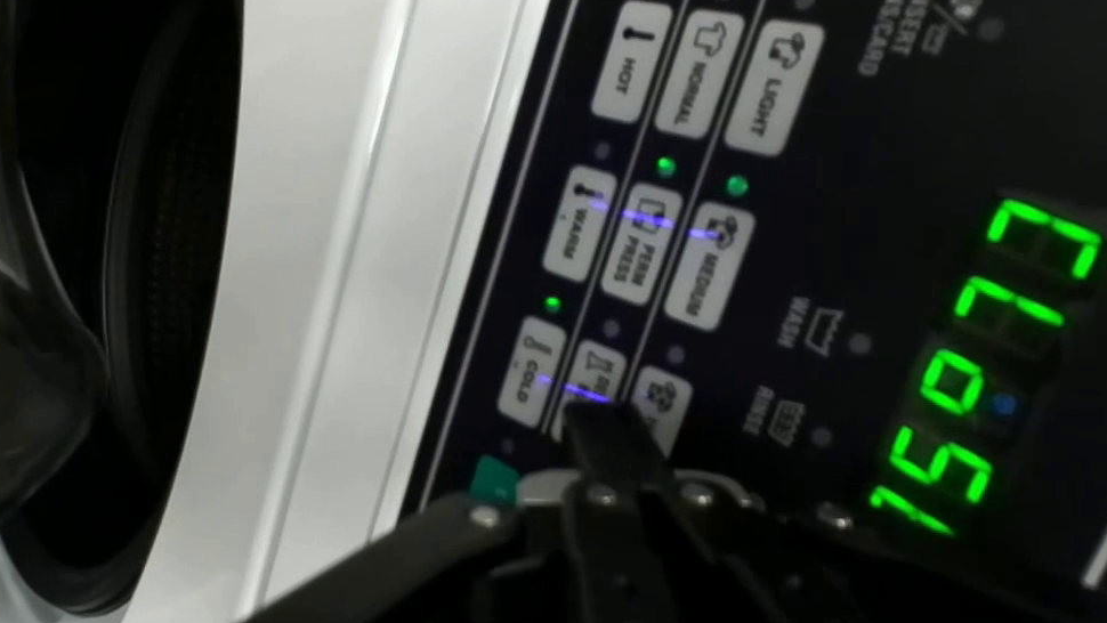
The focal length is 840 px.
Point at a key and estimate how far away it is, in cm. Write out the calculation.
Location: (709, 267)
Edge pixels: (688, 324), (730, 207)
Span in pixels = √((730 - 688)² + (324 - 207)²) = 124 px
True span ≈ 2.4 cm
Distance = focal length · true span / span in pixels = 840 · 2.4 / 124 = 16.3 cm
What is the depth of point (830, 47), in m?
0.148
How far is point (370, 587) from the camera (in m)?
0.104
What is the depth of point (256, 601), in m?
0.257
